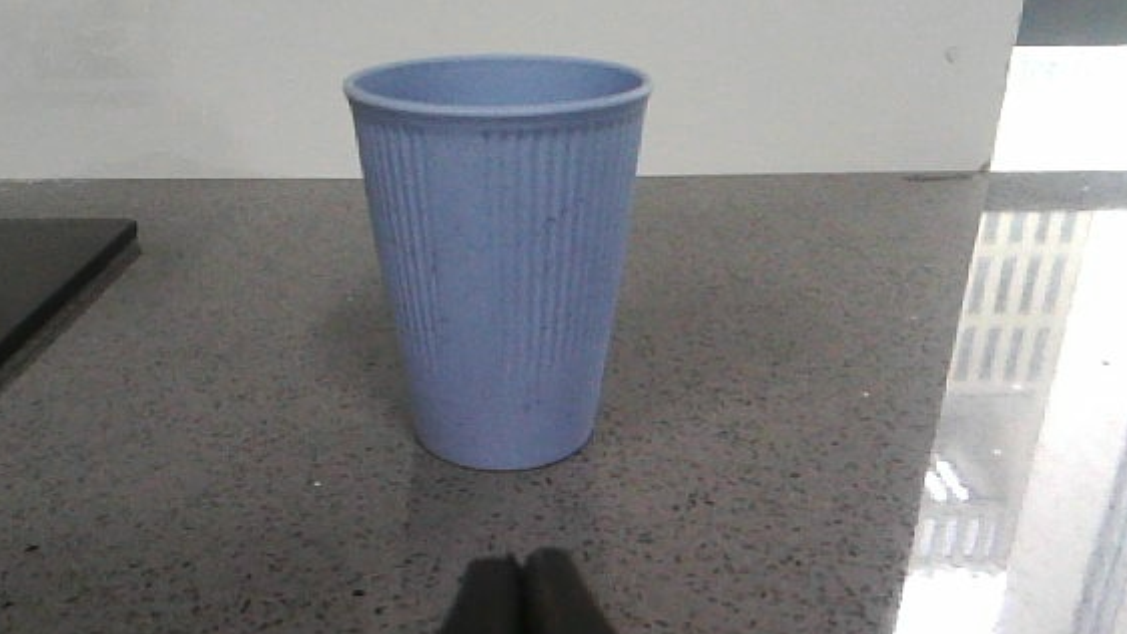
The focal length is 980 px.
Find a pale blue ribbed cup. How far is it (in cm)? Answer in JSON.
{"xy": [498, 159], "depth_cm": 23.0}
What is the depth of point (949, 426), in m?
0.310
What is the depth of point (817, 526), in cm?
26.0
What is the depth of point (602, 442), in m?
0.298
